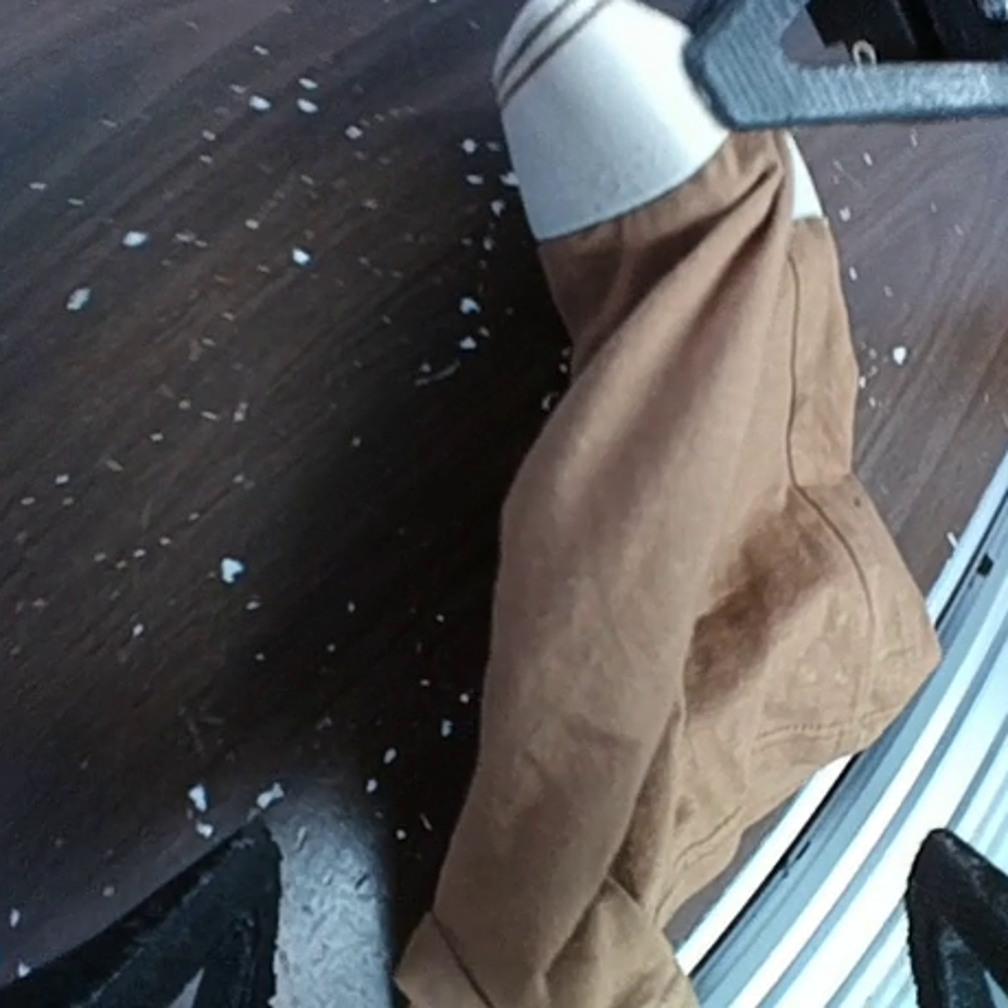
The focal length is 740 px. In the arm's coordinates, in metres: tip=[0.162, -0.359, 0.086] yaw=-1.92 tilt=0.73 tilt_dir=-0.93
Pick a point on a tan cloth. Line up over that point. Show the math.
Tan cloth: at (715, 395)
Going straight down, the gripper lands at: (553, 851)
Error right in the picture ≈ 0.018 m
Error up in the picture ≈ 0.069 m
Picture right, in the arm's axes = (cos(yaw), sin(yaw)) = (cos(-1.92), sin(-1.92)) = (-0.342, -0.940)
Picture up, in the arm's axes = (-sin(yaw), cos(yaw)) = (0.940, -0.342)
Move = error right × picture right + error up × picture up = 0.018 × (-0.342, -0.940) + 0.069 × (0.940, -0.342) = (0.059, -0.041) m
New position = tip + move = (0.162, -0.359) + (0.059, -0.041) = (0.221, -0.400) m
Distance to move = √(0.059² + (-0.041)²) = 0.072 m
Lined up before moving (within 0.02 m)? 0.072 ≥ 0.02, so no
